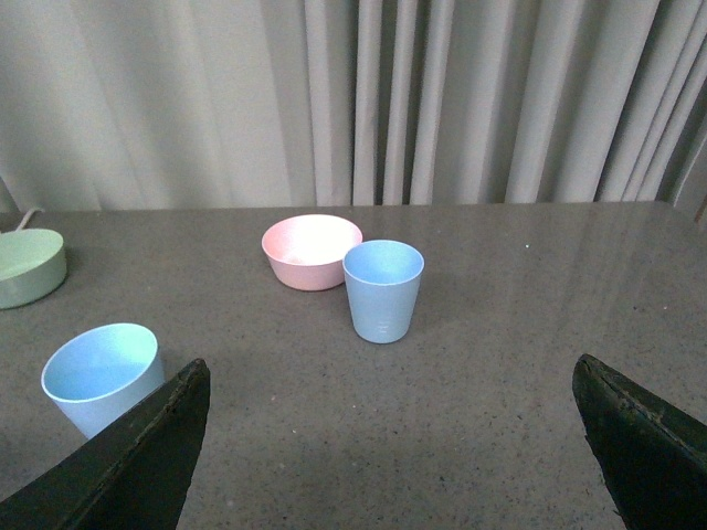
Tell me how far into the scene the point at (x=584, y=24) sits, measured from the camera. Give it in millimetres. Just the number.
568
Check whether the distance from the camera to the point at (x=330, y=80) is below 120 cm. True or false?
true
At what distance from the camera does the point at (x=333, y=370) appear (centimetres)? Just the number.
40.9
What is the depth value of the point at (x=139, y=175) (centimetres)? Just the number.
67.7
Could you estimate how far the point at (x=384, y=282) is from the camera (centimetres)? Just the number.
45.8
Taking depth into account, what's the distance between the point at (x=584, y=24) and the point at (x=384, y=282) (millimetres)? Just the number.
442
